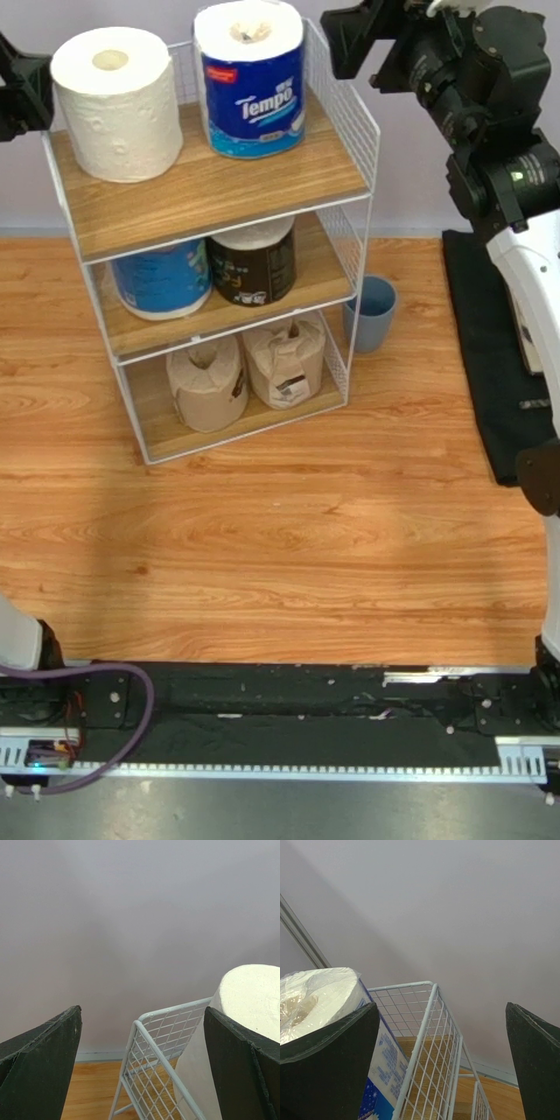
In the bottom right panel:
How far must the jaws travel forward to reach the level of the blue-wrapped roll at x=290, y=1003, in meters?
Estimated 0.015 meters.
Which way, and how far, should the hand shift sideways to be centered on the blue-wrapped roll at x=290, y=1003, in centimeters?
Roughly 10.6 centimeters to the left.
